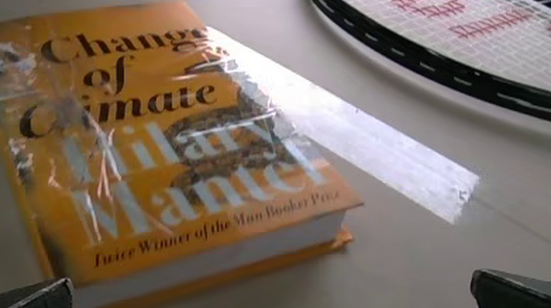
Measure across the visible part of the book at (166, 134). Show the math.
Real size ≈ 14.2 cm
Endpoints: (11, 182), (270, 102)
Size in pixels = √((270 − 11)² + (182 − 102)²) = 271 px
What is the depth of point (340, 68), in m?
0.395
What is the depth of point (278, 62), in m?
0.390
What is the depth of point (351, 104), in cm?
36.4
